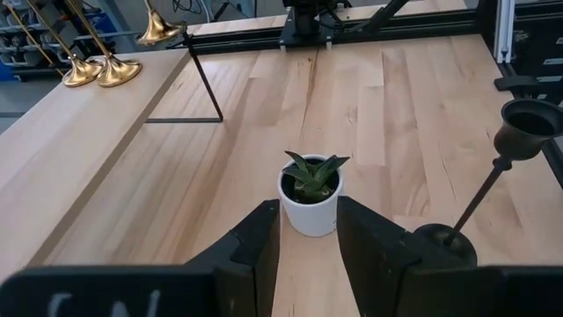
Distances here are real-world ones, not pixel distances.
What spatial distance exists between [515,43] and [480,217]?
0.454 m

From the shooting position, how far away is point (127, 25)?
2.564 metres

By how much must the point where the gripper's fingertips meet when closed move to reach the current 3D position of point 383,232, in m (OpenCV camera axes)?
(0.016, -0.001, -0.036)

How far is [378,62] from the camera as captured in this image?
577mm

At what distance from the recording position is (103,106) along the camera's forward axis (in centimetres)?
36.6

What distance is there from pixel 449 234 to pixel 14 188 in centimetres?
46.7

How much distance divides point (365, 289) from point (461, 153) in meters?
0.398

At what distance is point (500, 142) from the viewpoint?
17.7 centimetres

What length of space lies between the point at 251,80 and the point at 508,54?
0.486 m

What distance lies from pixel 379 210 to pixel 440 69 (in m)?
0.334

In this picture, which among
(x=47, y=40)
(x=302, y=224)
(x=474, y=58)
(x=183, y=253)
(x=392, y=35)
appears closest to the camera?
(x=302, y=224)

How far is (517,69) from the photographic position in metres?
0.609

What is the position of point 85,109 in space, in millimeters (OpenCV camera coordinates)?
(-260, -68, 370)

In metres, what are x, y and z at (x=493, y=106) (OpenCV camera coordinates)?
(0.332, -0.086, 0.447)

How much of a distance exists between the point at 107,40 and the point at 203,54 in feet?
9.397

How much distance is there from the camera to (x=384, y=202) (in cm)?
37.1

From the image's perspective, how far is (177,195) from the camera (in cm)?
43.9

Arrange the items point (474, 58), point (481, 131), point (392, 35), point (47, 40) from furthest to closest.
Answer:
point (47, 40) > point (392, 35) > point (474, 58) > point (481, 131)

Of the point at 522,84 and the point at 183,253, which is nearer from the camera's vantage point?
the point at 183,253

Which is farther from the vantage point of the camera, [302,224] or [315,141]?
[315,141]

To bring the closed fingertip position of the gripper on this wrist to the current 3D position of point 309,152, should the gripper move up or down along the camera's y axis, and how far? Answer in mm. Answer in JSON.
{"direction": "up", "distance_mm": 32}

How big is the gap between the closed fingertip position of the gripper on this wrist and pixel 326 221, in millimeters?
229

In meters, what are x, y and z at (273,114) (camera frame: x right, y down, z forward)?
(-0.020, -0.087, 0.527)

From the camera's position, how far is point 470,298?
40 mm

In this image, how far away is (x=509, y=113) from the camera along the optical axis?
0.171 m

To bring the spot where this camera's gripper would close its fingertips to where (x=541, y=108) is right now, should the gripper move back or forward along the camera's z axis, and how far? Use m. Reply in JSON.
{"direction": "forward", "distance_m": 0.057}

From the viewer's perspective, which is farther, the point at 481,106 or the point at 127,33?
the point at 127,33
